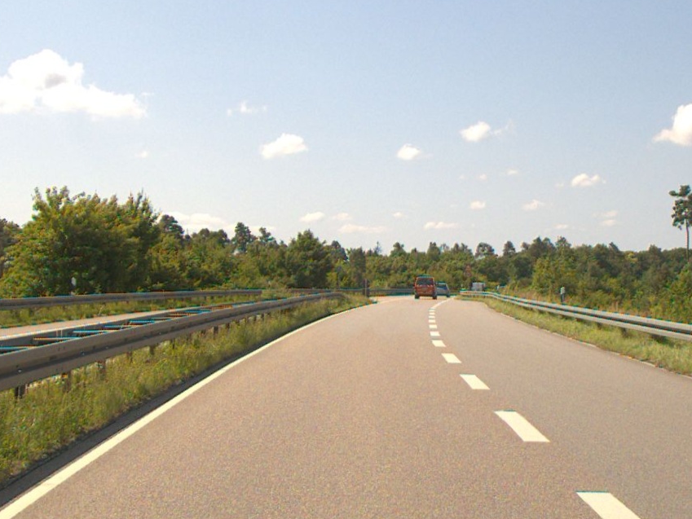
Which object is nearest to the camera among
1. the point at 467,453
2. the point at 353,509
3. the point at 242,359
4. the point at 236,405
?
the point at 353,509

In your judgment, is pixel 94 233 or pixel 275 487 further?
pixel 94 233

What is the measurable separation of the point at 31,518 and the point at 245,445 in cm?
385

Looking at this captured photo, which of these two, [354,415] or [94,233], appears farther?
[94,233]

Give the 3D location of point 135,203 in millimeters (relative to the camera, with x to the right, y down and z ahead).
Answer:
(-11073, -2798, 69624)

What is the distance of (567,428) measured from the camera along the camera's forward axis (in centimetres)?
1382

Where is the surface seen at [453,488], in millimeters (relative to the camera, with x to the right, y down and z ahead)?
(807, 1632, 9794)

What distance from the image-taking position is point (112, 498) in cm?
920

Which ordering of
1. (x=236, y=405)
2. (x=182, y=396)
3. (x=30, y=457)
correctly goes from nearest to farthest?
(x=30, y=457) < (x=236, y=405) < (x=182, y=396)

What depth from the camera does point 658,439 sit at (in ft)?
42.7

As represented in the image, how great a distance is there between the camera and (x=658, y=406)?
1654 cm

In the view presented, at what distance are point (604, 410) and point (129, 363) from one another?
6.47 metres

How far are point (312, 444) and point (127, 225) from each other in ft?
173

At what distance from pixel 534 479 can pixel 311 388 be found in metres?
8.79

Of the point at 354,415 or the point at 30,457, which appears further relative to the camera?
the point at 354,415

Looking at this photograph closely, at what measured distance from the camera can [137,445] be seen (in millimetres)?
12019

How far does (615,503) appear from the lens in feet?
29.8

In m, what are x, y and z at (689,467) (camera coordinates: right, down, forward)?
(2.90, 1.68, 11.03)

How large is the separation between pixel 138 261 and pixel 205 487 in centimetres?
5870

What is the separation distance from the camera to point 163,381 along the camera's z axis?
17722 millimetres

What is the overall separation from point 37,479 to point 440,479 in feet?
10.2

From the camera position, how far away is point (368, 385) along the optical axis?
62.6 ft

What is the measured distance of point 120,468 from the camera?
34.4 feet
